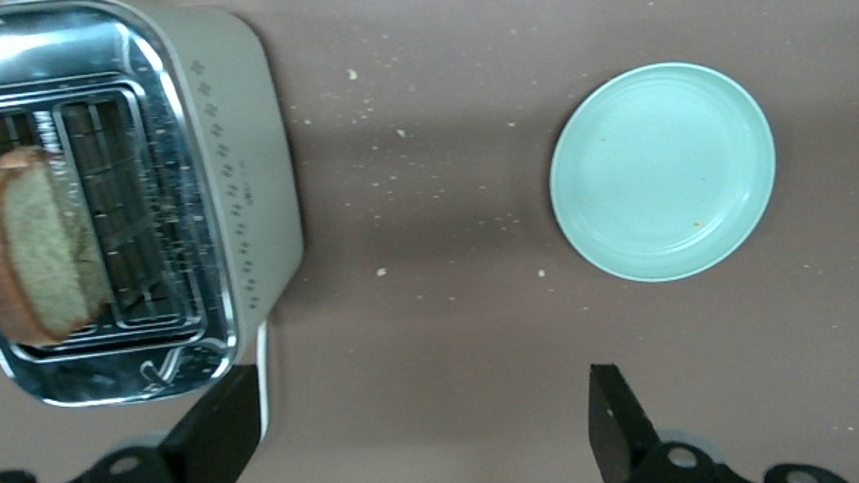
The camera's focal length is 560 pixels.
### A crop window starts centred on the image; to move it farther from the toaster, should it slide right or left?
right

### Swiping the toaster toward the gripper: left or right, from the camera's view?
right

